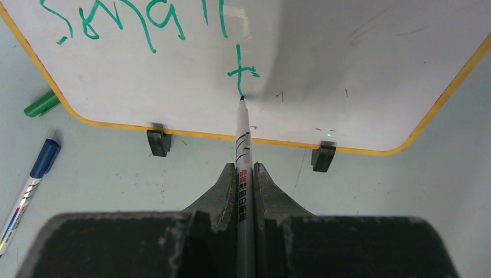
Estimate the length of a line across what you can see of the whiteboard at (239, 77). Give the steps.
Actual size ≈ 30.0 cm
Endpoints: (46, 77), (465, 77)
Size in pixels = 465 − 46 = 419 px
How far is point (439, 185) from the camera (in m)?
0.238
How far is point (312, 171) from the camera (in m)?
0.244
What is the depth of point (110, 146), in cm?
25.5
